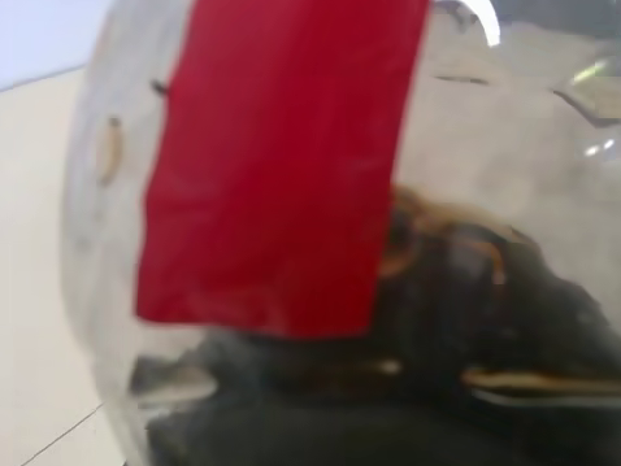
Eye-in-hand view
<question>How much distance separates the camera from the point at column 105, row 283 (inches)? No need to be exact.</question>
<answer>9 inches</answer>
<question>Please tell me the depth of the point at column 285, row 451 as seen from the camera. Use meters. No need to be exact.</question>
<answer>0.07 meters</answer>
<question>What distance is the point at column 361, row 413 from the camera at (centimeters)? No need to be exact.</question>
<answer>8 centimeters</answer>
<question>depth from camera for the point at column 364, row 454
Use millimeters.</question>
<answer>70 millimeters</answer>
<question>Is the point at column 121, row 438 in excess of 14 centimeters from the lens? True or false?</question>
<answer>true</answer>
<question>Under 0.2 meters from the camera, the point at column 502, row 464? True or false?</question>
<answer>true</answer>
